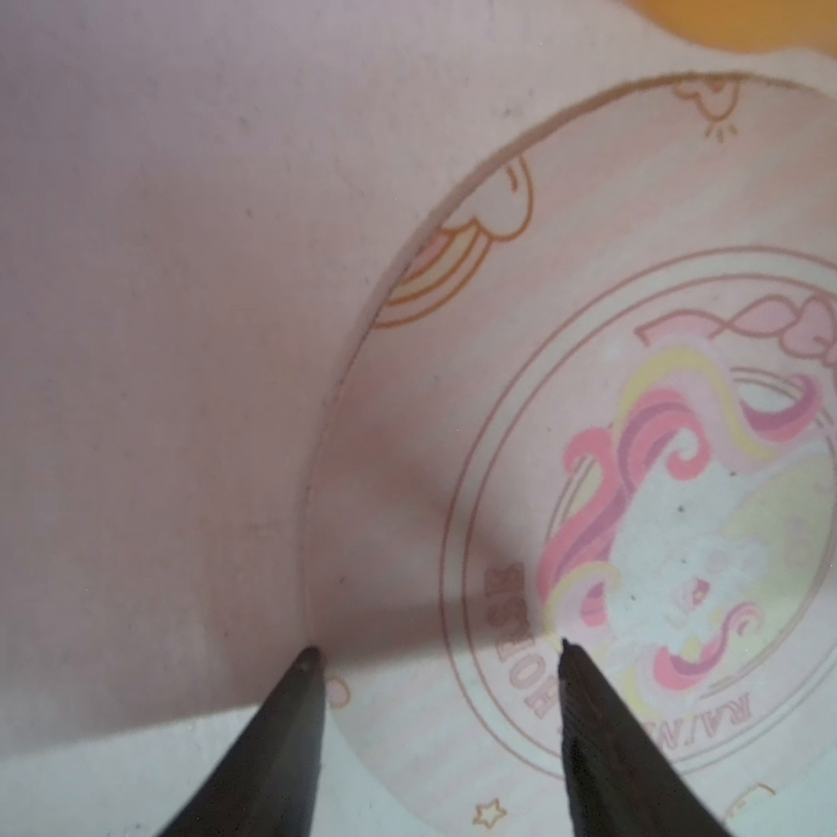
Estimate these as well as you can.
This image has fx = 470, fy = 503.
Q: To get the tool pointing straight at the pink rainbow coaster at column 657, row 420, which way do I go and by how much?
a) 4.6 centimetres to the right; 4.3 centimetres up
b) 4.6 centimetres to the left; 4.3 centimetres down
c) 4.6 centimetres to the right; 4.3 centimetres down
d) 4.6 centimetres to the left; 4.3 centimetres up
A: a
Q: what's the forward distance to the pink rainbow coaster from the fingertips along the gripper's pointing direction
a) 7.0 centimetres
b) 4.1 centimetres
c) 2.4 centimetres
A: c
